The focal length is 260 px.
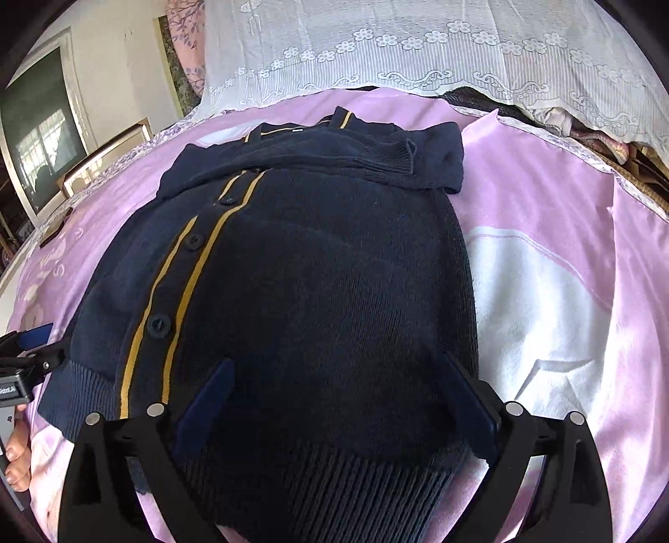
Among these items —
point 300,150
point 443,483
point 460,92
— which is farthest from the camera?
point 460,92

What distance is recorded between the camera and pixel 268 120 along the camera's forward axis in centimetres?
41.5

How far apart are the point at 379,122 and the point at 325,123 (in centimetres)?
7.6

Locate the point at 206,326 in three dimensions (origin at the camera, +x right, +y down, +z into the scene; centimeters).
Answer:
(-6.3, 2.0, 11.4)

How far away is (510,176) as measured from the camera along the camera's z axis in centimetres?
22.2

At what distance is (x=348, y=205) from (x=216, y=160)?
0.676 feet

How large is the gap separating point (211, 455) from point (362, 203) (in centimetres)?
17.8

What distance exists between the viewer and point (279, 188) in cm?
18.9

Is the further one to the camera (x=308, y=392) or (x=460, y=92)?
(x=460, y=92)

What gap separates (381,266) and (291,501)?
12.2 centimetres

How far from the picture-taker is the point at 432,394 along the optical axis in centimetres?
9.5

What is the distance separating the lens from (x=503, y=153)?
25.8 cm

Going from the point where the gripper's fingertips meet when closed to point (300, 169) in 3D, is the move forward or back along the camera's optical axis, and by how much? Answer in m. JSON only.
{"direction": "forward", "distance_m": 0.076}

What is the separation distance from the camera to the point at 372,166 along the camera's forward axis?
0.21m

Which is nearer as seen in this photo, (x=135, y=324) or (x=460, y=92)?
(x=135, y=324)

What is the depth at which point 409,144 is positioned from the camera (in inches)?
8.75

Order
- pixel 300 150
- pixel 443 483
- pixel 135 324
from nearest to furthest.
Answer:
pixel 443 483
pixel 135 324
pixel 300 150

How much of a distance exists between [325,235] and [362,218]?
0.03m

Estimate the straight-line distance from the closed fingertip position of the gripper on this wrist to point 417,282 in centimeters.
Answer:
5.6

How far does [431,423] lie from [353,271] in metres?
0.08

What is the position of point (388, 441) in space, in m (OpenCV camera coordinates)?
(0.020, 0.060, 0.085)

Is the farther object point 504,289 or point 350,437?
point 504,289

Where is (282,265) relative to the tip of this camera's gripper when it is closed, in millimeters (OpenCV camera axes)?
(-30, -47, 8)

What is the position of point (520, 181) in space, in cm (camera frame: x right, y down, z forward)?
(20.3, -11.3, 21.4)

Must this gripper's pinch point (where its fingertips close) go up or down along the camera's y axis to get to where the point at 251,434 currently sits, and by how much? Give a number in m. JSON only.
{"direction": "down", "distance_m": 0.024}

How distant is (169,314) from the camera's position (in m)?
0.11

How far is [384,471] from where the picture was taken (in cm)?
7.7
